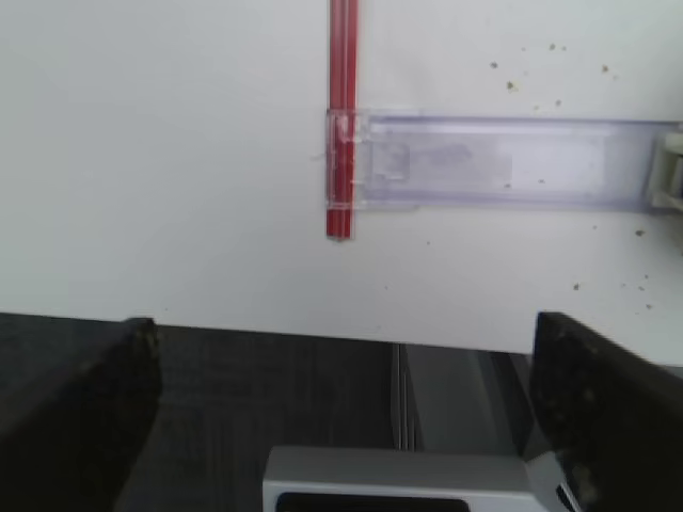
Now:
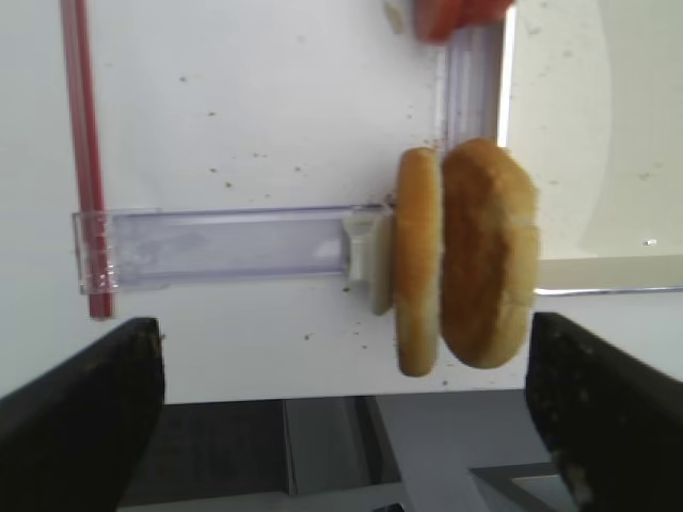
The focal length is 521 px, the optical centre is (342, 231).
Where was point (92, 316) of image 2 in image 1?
[329, 235]
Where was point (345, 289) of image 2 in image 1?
[638, 232]
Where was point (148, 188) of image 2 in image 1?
[414, 85]
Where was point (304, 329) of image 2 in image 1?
[575, 276]
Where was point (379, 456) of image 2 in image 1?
[532, 425]
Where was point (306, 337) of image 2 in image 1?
[576, 286]
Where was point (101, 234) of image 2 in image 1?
[351, 138]
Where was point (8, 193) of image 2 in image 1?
[252, 82]
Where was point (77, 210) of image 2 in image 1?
[327, 108]
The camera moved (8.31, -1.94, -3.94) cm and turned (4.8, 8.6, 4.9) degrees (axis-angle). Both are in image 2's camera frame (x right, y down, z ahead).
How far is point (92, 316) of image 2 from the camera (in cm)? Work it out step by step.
In image 1: (329, 235)
Lens distortion: small
Without the rotation = (329, 235) rotated by (-4.8, -8.6, -4.9) degrees = (252, 284)
Shift in x = 252 - 92 = 160 px
Pixels from centre = 252 - 342 = -90 px
Depth = (focal length × move right - pixels from centre × move ahead) / shift = (521 × 8.31 - (-90) × (-3.94)) / 160 = (4329.51 - 354.6) / 160 = 3974.91 / 160 = 24.8 cm
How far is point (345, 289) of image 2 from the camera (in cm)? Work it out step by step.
In image 1: (638, 232)
Lens distortion: small
Without the rotation = (638, 232) rotated by (-4.8, -8.6, -4.9) degrees = (543, 254)
Shift in x = 543 - 345 = 198 px
Pixels from centre = 543 - 342 = 201 px
Depth = (focal length × move right - pixels from centre × move ahead) / shift = (521 × 8.31 - 201 × (-3.94)) / 198 = (4329.51 - (-791.94)) / 198 = 5121.45 / 198 = 25.9 cm
